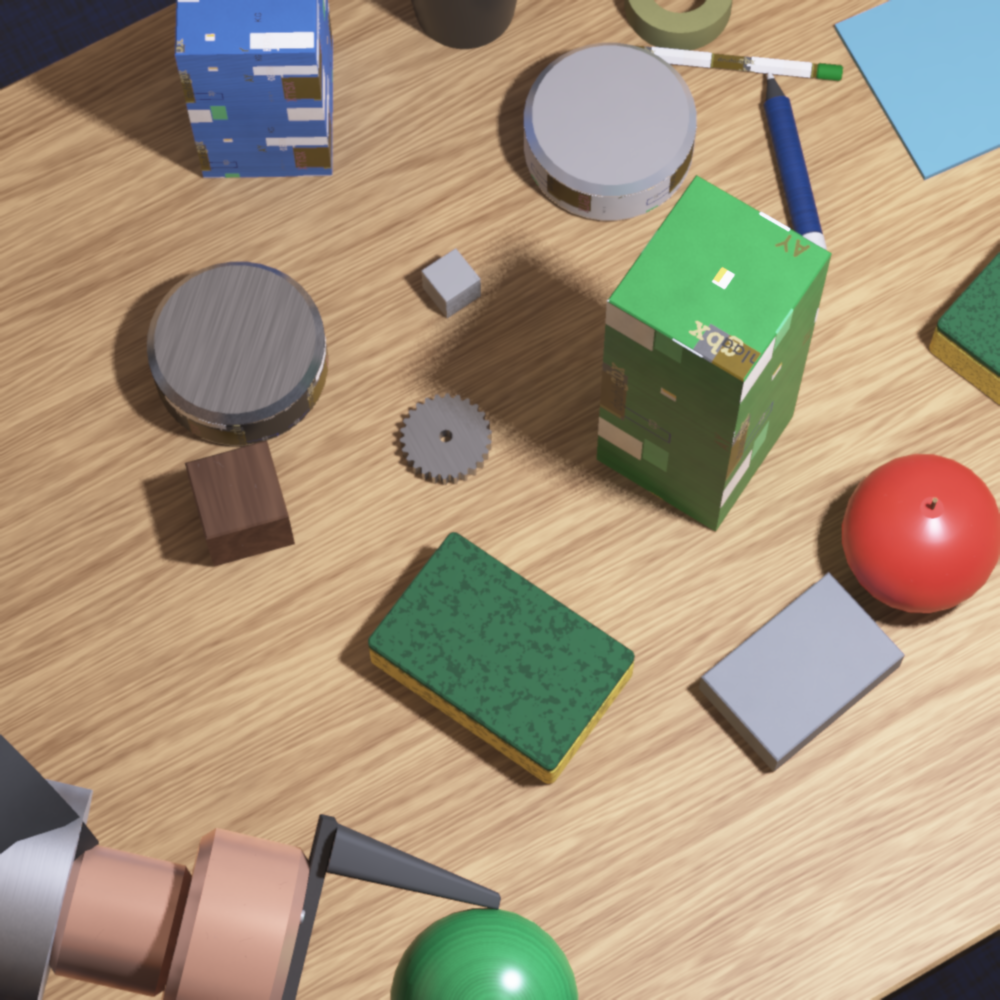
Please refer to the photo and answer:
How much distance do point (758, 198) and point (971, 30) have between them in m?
0.14

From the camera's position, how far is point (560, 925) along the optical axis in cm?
127.3

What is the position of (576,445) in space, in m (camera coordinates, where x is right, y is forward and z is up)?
(0.037, 1.355, 0.026)

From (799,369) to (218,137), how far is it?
30.7cm

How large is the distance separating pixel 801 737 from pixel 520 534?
0.17 m

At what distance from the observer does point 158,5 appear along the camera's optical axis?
236.2 cm

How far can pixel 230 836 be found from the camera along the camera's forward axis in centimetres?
97.8

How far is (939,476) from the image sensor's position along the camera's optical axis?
1278 millimetres

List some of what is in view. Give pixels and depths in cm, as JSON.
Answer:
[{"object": "marker", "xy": [792, 164], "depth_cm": 139.2}, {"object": "can", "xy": [609, 131], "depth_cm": 137.5}]

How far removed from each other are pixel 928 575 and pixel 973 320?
0.466 ft

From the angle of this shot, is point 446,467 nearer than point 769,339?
No

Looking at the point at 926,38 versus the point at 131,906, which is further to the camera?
the point at 926,38

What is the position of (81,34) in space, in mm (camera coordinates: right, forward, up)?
(-350, 2353, 389)

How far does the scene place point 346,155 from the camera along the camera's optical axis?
1.41 meters

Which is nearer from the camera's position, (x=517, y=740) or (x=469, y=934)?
(x=469, y=934)

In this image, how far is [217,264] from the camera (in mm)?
1355

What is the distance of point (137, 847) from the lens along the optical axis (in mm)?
1288

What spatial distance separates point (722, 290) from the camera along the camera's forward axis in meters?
1.18
